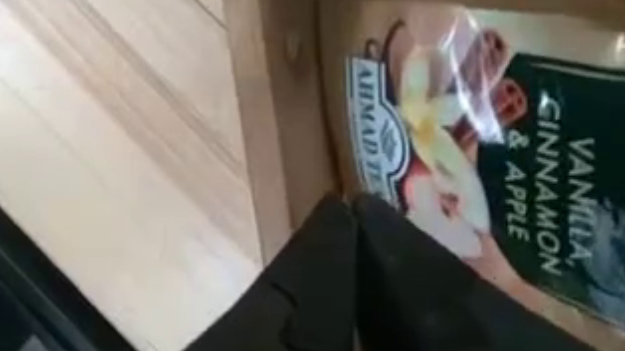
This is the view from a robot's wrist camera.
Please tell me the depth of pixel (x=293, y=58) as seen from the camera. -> 12.6cm
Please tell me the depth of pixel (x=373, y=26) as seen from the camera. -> 11.9cm
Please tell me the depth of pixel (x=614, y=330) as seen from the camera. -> 10.4cm
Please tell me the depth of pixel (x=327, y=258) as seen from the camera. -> 7.8cm
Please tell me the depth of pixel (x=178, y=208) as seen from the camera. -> 20.6cm
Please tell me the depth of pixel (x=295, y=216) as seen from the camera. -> 13.3cm
